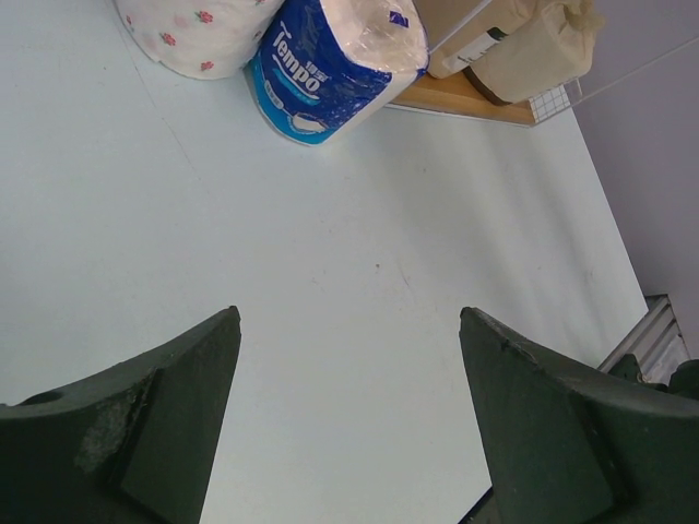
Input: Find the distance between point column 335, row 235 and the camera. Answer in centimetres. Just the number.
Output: 37.8
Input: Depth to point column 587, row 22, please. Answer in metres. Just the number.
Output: 0.467
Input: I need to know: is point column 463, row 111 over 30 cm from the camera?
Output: Yes.
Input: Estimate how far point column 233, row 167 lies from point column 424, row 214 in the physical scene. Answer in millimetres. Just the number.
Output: 205
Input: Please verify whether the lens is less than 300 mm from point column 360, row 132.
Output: No.
